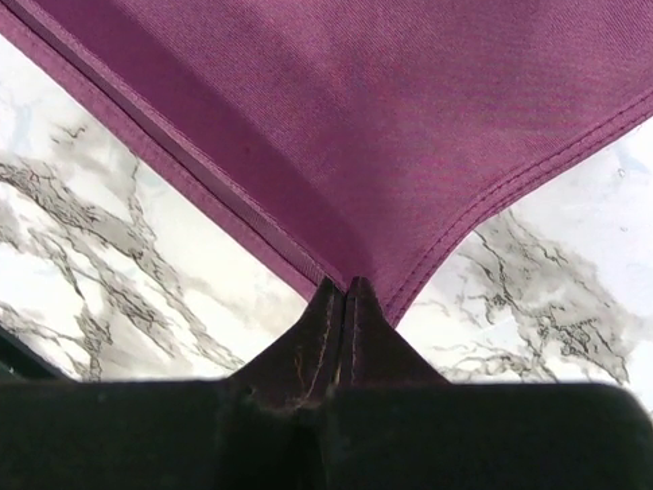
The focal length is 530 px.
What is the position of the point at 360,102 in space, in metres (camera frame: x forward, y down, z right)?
(0.152, -0.041, 0.010)

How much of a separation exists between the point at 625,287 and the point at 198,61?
15.9 cm

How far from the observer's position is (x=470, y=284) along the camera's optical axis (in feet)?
0.615

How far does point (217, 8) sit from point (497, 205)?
0.330 feet

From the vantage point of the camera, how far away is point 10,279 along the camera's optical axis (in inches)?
8.85

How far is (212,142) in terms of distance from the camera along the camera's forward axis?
0.162 meters

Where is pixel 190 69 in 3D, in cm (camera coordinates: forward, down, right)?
(15.6, -5.2, -4.0)

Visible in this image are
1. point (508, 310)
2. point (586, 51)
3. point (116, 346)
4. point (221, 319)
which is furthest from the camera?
point (116, 346)

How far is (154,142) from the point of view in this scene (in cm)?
17.1

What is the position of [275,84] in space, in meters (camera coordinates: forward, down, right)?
(0.154, -0.047, -0.015)

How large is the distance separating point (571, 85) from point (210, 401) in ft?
0.455

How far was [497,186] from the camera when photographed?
6.25 inches

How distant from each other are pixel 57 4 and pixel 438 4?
0.347 feet

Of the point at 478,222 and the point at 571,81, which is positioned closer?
the point at 571,81

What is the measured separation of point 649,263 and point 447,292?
0.228 feet

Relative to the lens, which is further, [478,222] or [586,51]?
[478,222]

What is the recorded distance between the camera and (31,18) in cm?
15.4

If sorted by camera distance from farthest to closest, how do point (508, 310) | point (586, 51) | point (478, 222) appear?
point (508, 310) → point (478, 222) → point (586, 51)

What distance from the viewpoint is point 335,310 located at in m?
0.119

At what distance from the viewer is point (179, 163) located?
0.572 ft

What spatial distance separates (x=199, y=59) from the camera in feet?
0.507

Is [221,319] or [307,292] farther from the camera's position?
[221,319]

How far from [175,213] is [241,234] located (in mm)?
26
